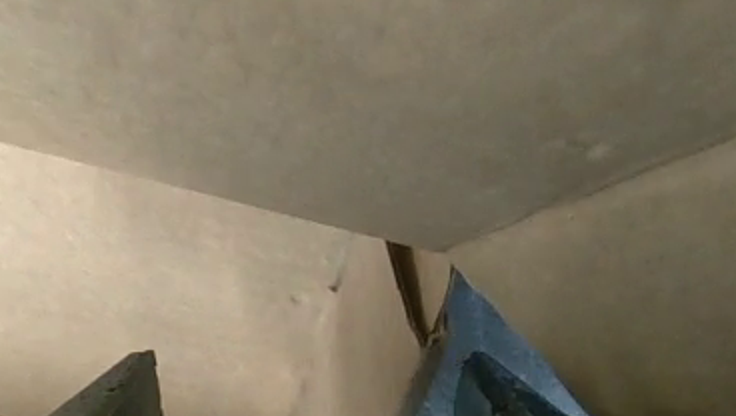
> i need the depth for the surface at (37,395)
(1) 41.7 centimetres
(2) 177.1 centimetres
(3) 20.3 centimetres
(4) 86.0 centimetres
(3) 20.3 centimetres
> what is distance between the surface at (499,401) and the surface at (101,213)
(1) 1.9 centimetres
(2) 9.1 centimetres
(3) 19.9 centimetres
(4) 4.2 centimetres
(2) 9.1 centimetres
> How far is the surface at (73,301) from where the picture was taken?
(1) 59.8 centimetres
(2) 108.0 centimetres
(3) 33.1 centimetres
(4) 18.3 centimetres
(4) 18.3 centimetres
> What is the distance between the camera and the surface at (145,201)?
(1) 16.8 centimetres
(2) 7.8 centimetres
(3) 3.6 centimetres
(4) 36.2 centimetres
(1) 16.8 centimetres
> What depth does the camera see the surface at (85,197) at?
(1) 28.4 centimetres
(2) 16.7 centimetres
(2) 16.7 centimetres
